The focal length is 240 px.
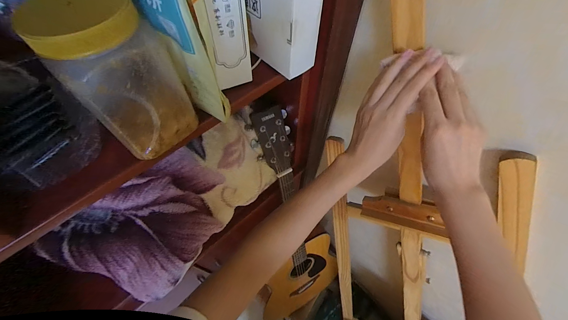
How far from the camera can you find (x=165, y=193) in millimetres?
511

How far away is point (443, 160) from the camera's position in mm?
275

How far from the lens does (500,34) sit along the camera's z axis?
0.28 metres

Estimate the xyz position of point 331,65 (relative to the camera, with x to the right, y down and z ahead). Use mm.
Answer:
(82, -165, 427)

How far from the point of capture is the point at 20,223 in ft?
0.99

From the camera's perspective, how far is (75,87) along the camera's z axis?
21.3cm

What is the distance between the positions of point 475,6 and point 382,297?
1.18 m

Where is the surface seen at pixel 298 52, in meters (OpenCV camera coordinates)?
(0.021, -0.158, 0.359)

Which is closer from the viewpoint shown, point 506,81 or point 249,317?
point 506,81

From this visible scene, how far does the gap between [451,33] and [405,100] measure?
0.11 metres

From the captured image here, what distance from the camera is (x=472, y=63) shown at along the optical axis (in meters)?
0.31

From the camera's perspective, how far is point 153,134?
0.983 ft

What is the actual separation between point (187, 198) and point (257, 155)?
7.22 inches

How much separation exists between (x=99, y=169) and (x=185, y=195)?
0.691 ft

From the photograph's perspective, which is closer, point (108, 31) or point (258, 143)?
point (108, 31)

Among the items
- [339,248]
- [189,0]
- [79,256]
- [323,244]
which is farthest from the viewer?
[323,244]

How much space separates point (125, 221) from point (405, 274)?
664mm

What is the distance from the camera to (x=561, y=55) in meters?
0.25

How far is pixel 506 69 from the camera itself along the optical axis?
0.954 feet

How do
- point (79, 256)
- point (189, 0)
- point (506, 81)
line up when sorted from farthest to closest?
point (79, 256) → point (506, 81) → point (189, 0)

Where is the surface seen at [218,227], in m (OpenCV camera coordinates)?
(-0.156, 0.160, 0.582)

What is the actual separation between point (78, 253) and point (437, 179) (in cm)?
62.0

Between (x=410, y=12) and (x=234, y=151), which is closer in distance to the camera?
(x=410, y=12)
